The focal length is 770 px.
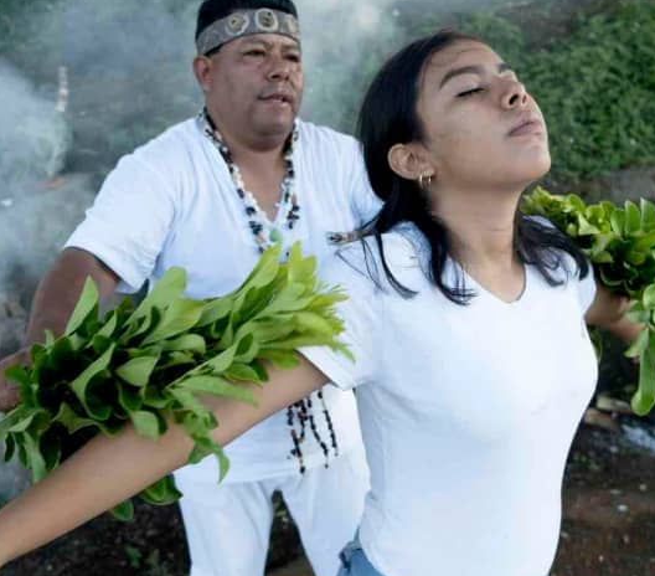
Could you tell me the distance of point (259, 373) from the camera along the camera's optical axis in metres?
1.48

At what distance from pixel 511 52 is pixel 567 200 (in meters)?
5.43

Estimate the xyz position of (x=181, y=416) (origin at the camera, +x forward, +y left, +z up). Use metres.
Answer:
(1.42, 0.27, -0.24)

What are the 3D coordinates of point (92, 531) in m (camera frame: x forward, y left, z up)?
(3.94, 1.20, -1.24)

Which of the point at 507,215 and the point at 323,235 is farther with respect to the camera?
the point at 323,235

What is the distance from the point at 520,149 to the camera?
1586 mm

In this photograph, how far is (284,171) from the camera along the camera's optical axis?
2429mm

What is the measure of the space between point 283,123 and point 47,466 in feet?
4.31

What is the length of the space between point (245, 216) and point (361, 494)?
0.98 metres

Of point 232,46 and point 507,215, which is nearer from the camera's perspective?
point 507,215

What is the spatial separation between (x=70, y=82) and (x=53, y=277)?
19.5ft

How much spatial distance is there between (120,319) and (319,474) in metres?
1.10

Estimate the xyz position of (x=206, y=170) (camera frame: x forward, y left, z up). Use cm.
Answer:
(231, 36, 35)

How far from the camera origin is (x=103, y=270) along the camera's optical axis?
210cm

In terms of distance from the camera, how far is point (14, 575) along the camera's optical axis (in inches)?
144

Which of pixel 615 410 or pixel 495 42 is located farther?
pixel 495 42

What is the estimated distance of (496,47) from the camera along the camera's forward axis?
287 inches

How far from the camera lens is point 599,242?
6.61 ft

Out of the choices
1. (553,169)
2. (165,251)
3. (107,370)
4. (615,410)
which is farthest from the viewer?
(553,169)

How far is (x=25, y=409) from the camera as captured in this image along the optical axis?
143cm

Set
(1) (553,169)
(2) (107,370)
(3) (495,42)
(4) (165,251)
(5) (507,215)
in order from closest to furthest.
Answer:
(2) (107,370), (5) (507,215), (4) (165,251), (1) (553,169), (3) (495,42)

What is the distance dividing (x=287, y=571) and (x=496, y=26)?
5707 millimetres

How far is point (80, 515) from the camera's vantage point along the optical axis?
136cm
